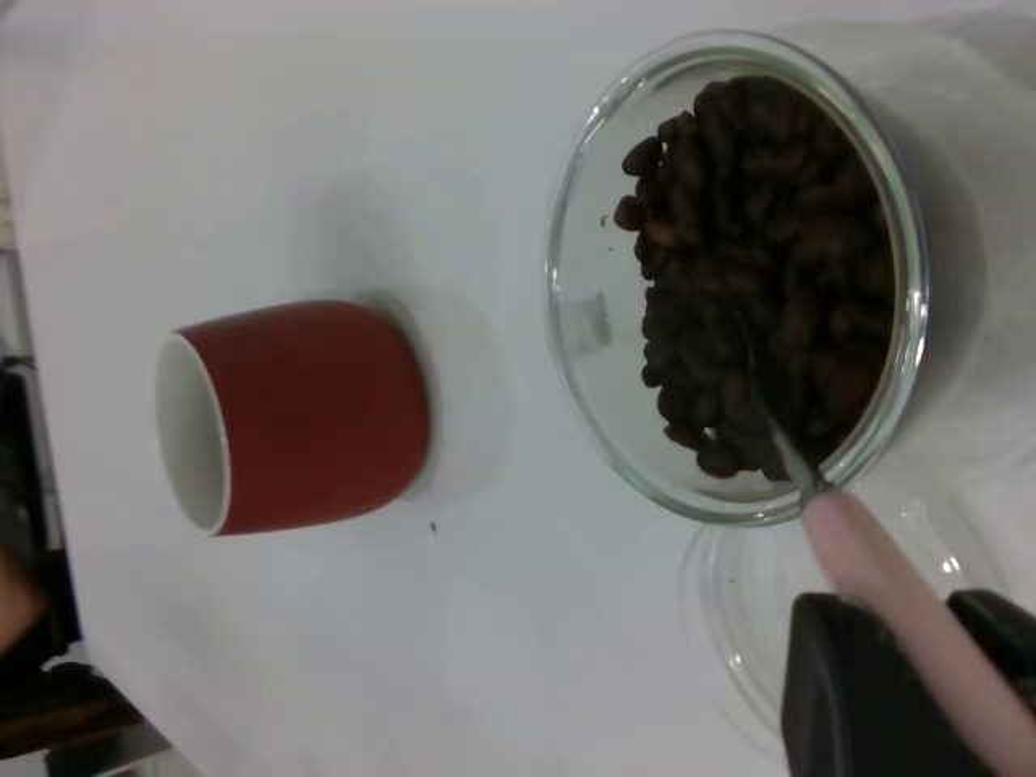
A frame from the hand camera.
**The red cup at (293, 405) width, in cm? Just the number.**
11.3

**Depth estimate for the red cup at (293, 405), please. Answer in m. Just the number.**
0.366

